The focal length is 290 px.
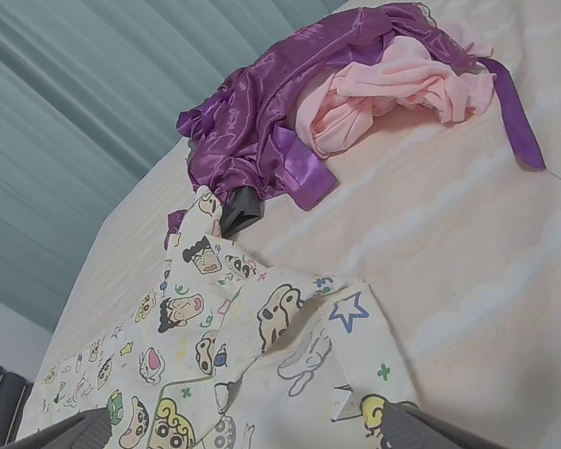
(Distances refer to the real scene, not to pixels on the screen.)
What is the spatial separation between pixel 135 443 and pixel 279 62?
0.43 m

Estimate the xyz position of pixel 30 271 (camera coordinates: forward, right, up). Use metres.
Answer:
(1.552, -1.708, -0.274)

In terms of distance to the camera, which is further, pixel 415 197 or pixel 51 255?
pixel 51 255

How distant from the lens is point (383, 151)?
10.60 inches

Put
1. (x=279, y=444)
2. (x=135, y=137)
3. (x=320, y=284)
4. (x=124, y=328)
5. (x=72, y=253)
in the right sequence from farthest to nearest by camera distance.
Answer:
(x=72, y=253) > (x=135, y=137) > (x=124, y=328) > (x=320, y=284) > (x=279, y=444)

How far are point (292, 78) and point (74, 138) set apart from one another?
1.49 meters

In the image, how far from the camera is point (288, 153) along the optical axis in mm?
286

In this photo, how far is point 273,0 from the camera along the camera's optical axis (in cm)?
123.5

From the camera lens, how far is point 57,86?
113.3cm

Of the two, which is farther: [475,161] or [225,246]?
[225,246]

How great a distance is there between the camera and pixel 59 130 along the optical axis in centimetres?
123.5

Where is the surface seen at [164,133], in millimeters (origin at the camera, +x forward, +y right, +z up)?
(1409, -581, 482)

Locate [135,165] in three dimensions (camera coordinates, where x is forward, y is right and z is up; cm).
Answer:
(144.8, -76.6, 33.6)

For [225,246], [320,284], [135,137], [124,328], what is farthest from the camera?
[135,137]

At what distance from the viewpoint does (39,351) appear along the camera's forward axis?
162.1 cm

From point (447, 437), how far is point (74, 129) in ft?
5.62

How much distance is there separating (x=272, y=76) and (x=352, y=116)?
0.407 feet

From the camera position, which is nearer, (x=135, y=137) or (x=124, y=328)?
(x=124, y=328)

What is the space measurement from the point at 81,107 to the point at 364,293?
160.1 centimetres

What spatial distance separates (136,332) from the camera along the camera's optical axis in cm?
32.4

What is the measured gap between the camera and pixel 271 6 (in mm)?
1249

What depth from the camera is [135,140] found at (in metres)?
1.39

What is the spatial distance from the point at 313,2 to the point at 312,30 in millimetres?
1311
